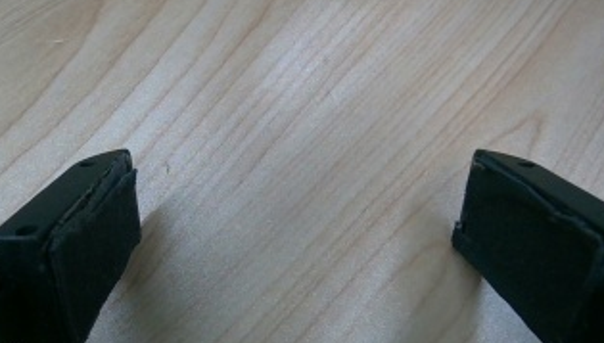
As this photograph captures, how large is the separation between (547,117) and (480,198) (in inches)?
2.04

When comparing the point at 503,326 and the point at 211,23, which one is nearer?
the point at 503,326

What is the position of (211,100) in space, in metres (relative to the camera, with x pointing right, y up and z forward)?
(-0.026, 0.020, 0.117)

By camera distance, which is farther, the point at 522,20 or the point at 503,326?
the point at 522,20

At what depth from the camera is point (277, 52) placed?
126 mm

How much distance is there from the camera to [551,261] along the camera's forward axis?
2.84 inches

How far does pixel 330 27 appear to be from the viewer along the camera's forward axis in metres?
0.132

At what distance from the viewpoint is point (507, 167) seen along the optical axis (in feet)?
0.272

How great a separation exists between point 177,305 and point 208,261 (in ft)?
0.040

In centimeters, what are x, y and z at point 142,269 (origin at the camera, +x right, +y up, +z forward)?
(-3.8, -2.3, 9.5)

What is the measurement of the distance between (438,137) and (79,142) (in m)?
0.097

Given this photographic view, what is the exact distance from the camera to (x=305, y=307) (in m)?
0.094

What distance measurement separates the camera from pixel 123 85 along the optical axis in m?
0.117

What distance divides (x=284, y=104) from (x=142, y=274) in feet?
0.193

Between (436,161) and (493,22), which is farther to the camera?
(493,22)

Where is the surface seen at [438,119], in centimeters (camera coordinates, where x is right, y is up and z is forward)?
(3.7, 1.4, 11.9)

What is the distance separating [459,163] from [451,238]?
0.070 ft

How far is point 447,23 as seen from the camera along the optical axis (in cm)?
13.6

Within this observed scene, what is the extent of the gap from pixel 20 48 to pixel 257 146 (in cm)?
8.0

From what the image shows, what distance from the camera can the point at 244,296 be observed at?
9.4cm

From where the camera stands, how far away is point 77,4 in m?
0.130
